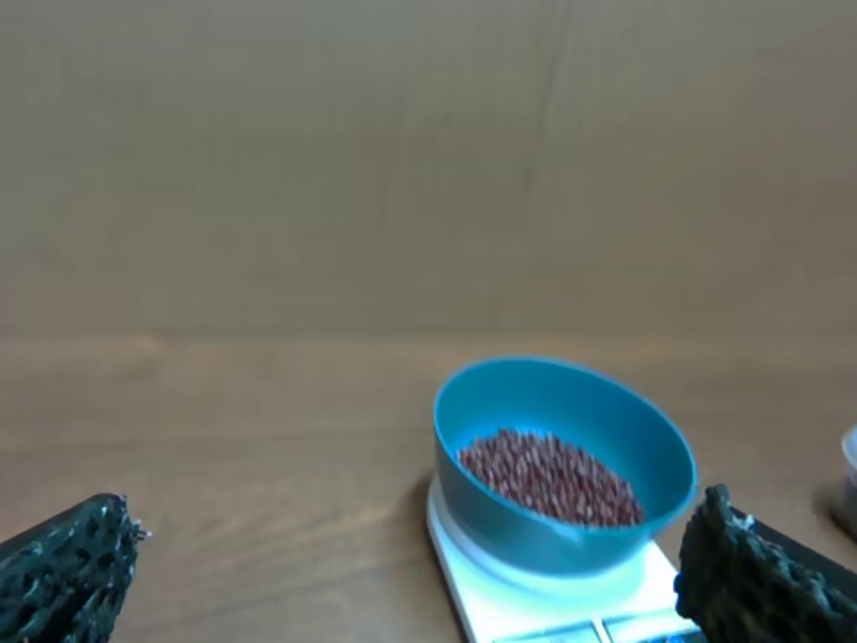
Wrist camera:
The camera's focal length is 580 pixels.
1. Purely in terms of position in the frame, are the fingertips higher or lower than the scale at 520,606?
higher
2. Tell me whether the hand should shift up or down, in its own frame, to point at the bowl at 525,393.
down
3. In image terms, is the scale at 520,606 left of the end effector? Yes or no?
no
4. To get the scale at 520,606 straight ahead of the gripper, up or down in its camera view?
down
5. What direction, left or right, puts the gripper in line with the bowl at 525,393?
right
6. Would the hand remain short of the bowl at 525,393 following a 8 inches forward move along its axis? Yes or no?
yes
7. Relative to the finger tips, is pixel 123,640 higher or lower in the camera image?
lower
